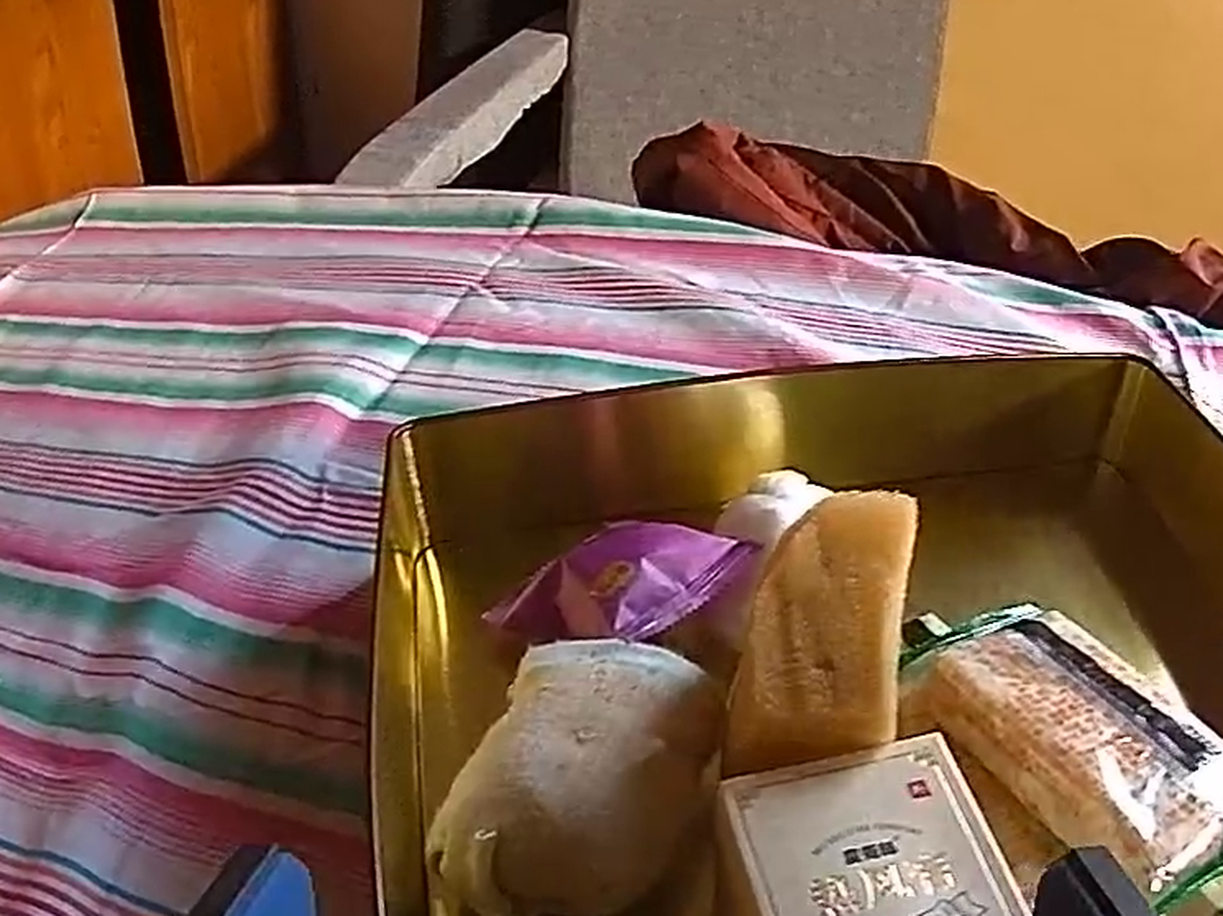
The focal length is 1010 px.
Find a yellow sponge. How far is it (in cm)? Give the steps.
Position in the image: (826, 613)
Endpoints: (807, 760), (834, 494)
Size in pixels = √((834 − 807)² + (760 − 494)²) = 267 px
Physical size ≈ 6.0 cm
Distance from the camera = focal length × physical size / size in pixels = 1010 × 6.0 / 267 = 22.7 cm
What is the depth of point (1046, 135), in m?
0.89
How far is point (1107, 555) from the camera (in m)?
0.34
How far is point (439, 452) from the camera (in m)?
0.32
